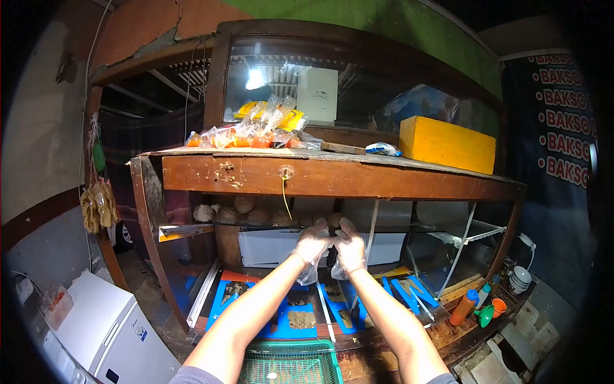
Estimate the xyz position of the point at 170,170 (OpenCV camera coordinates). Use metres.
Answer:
(-0.252, -0.036, 0.316)

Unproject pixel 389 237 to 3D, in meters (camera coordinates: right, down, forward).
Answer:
(0.399, 0.220, 0.823)

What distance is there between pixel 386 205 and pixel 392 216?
5.9cm

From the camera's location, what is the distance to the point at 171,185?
1.062 feet

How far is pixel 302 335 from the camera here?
1.512ft

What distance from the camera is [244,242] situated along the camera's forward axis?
763 millimetres

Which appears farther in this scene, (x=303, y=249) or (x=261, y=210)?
(x=261, y=210)

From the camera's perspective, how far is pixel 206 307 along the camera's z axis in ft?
1.727

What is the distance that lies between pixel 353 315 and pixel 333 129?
65.6 cm

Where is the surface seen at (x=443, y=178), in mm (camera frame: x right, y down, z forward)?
(331, -26, 376)

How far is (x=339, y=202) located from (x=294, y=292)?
1.246 feet

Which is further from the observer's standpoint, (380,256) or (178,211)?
(380,256)

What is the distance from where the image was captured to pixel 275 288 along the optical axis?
34.8 cm

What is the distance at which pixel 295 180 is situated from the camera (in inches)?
13.65

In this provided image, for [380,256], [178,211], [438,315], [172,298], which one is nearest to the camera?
[172,298]

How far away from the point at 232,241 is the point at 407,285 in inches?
29.62

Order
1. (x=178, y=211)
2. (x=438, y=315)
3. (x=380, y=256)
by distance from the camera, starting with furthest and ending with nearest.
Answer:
(x=380, y=256)
(x=178, y=211)
(x=438, y=315)

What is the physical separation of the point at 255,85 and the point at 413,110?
1995 millimetres

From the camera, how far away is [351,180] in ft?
1.165

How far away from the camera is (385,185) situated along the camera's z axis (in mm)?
364

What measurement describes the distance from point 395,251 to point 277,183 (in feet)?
2.478

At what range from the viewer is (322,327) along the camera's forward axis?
0.492m
